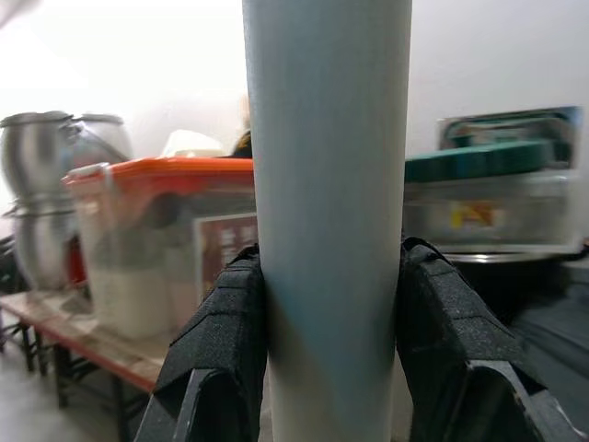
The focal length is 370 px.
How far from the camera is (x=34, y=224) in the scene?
102.6 cm

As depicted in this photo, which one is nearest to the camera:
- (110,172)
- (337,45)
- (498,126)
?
(337,45)

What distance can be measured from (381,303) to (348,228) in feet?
0.06

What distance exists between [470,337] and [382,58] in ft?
0.17

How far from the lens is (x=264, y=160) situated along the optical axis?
0.08m

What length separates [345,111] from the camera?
0.07 meters

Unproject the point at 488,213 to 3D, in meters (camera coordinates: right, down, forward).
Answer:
(0.365, -0.016, 0.717)

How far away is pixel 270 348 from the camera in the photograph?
89 mm

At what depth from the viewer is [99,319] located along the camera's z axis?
70.1 cm

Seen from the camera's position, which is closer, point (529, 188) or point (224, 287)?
point (224, 287)

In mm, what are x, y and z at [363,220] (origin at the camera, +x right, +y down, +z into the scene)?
(13, 0, 74)

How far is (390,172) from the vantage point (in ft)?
0.25

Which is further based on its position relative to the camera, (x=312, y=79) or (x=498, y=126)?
(x=498, y=126)

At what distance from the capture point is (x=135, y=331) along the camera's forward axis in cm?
63.1

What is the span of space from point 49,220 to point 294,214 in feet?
3.78

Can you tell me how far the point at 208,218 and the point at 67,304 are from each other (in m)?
0.51

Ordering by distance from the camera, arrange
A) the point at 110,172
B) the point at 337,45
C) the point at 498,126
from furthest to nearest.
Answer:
the point at 498,126 > the point at 110,172 > the point at 337,45

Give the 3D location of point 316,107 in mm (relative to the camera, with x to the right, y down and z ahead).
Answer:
(4, -21, 69)

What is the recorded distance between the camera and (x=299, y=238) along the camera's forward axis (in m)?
0.08

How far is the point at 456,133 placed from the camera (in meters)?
0.91

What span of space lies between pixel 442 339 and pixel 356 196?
0.03m

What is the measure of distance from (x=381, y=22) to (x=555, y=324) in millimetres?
643
